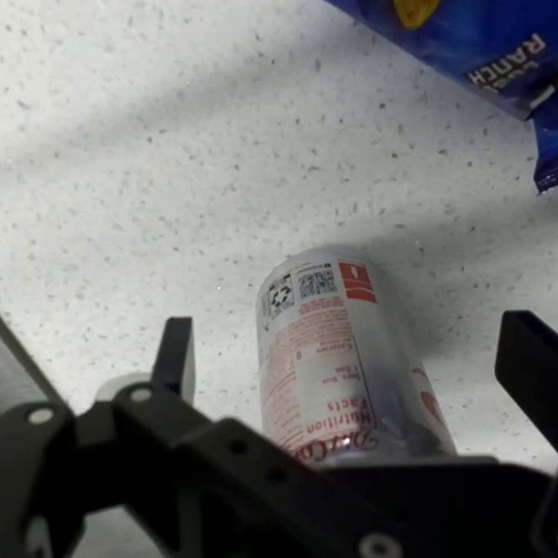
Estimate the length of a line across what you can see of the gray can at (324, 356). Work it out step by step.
Actual size ≈ 5.3 cm
Endpoints: (258, 361), (417, 351)
Apparent size = √((417 − 258)² + (361 − 351)²) = 159 px
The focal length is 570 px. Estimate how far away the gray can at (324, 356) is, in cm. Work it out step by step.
Depth = focal length × actual size / apparent size = 570 × 5.3 / 159 = 19.0 cm
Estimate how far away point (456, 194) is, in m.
0.214
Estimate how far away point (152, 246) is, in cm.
22.6
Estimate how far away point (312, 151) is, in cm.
20.5
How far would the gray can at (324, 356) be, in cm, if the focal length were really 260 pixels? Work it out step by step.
Depth = focal length × actual size / apparent size = 260 × 5.3 / 159 = 8.7 cm
